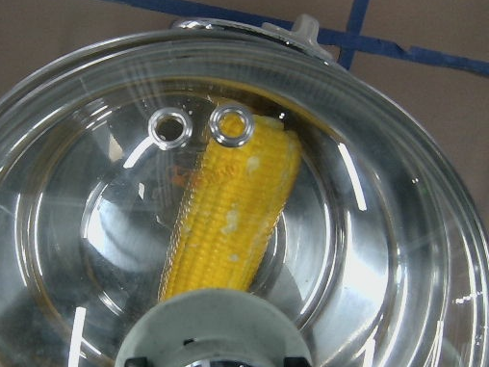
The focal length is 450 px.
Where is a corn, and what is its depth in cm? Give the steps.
Location: (237, 192)
Edges: (183, 195), (271, 233)
Size in pixels = sqrt((271 - 183)**2 + (233 - 195)**2) = 96 px
True size ~ 5.2 cm
Distance = focal length * true size / size in pixels = 450 * 5.2 / 96 = 24.4 cm
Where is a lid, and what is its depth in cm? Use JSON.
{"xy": [58, 208], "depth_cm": 24.8}
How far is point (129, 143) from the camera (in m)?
0.24
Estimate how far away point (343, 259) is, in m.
0.26
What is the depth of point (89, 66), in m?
0.18
